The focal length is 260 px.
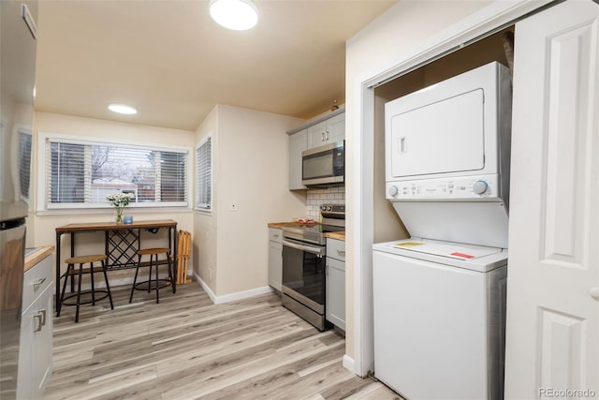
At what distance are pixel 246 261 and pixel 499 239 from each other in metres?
2.59

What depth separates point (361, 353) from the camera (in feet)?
5.79

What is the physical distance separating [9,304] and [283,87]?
2.48 meters

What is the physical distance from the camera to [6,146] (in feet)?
1.82

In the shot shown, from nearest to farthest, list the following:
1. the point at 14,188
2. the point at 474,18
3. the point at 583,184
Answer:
1. the point at 14,188
2. the point at 583,184
3. the point at 474,18

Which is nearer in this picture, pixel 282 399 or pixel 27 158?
pixel 27 158

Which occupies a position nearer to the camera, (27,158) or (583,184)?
(27,158)

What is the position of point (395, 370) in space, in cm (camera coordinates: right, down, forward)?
(58, 102, 158)

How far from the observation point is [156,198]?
158 inches

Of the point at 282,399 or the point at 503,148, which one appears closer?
the point at 503,148

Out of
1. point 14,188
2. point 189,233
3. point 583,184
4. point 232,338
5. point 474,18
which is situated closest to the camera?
point 14,188

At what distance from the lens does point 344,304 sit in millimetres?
2184

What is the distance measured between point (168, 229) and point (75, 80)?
218 cm

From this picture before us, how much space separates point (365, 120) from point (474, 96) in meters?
0.63

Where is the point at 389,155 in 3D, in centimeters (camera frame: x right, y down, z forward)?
(59, -29, 170)

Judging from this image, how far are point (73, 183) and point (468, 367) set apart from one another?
4.57 m

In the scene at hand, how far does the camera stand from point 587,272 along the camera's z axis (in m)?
0.91

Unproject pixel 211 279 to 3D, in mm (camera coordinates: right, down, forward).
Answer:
(-1083, 985, 3246)

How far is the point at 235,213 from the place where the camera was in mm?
3172

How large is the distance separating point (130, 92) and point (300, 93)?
1.76 meters

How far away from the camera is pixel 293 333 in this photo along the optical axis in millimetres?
2361

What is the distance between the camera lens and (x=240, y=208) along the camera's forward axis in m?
3.20

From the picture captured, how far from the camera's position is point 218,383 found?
1.72 metres
